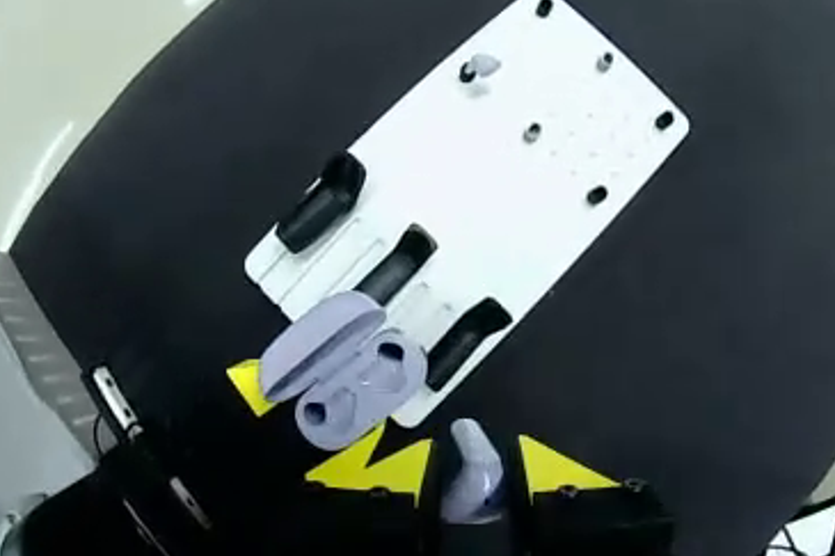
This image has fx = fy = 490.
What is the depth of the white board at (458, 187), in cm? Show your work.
Physical size ~ 15.7 cm
Edge pixels: (385, 115), (555, 282)
Size in the image = sqrt((555 - 385)**2 + (282 - 115)**2) = 238 px
Distance from the camera = focal length * physical size / size in the image = 490 * 15.7 / 238 = 32.3 cm
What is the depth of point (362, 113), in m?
0.309
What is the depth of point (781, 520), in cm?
33.9
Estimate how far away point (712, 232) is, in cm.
33.6
